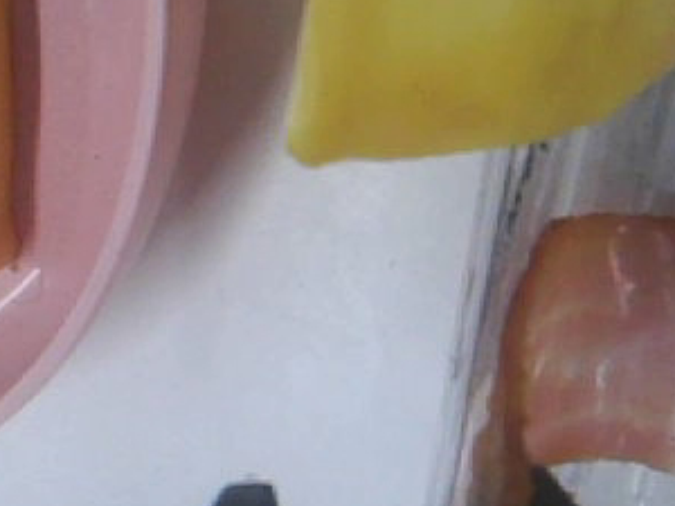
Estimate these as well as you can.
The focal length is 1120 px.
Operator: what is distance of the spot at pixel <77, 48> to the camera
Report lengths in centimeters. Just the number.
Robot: 18.3
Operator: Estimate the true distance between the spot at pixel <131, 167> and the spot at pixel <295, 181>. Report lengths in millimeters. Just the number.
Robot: 40
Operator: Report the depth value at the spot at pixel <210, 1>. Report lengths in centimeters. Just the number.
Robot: 18.2
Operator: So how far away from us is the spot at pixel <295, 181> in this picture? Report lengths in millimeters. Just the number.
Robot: 188
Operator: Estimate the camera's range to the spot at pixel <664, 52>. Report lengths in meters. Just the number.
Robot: 0.139
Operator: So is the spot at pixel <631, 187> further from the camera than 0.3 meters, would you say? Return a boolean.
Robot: False
